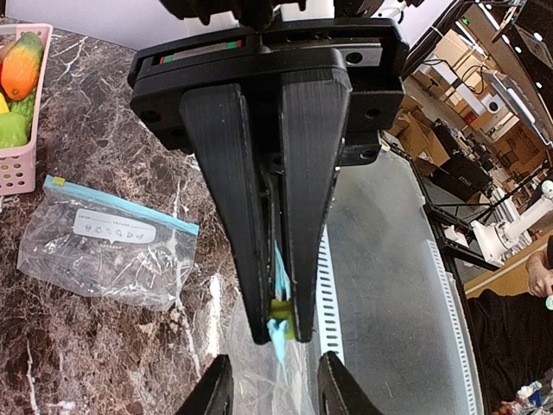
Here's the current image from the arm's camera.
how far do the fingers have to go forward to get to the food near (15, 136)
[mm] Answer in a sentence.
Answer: The food near (15, 136) lies ahead of the gripper tips, along the gripper axis, by 166 millimeters.
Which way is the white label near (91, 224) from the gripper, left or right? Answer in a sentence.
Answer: Horizontally, the white label near (91, 224) is offset from the gripper to the left.
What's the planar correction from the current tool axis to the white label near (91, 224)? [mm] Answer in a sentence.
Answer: Aligning the claw with the white label near (91, 224) in the gripper frame takes 185 millimeters to the left and 35 millimeters down.
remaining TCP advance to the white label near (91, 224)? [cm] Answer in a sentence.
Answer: Moving straight along its axis, the tool tip reaches the level of the white label near (91, 224) after 17.2 centimeters.
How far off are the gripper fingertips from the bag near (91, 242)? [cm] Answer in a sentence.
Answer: The gap between the jaw tips and the bag near (91, 242) is about 27.4 centimeters.
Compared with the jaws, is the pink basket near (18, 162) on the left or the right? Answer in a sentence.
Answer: In this image, the pink basket near (18, 162) sits on the gripper's left.
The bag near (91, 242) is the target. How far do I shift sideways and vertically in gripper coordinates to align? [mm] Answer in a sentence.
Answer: Aligning the claw with the bag near (91, 242) in gripper coordinates takes 197 millimeters to the left and 61 millimeters down.
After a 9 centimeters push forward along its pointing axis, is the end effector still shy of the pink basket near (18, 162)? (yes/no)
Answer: Yes
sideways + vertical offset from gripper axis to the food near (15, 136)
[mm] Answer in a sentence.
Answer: The sideways and vertical offset from the gripper's axis to the food near (15, 136) is 262 millimeters to the left and 66 millimeters up.
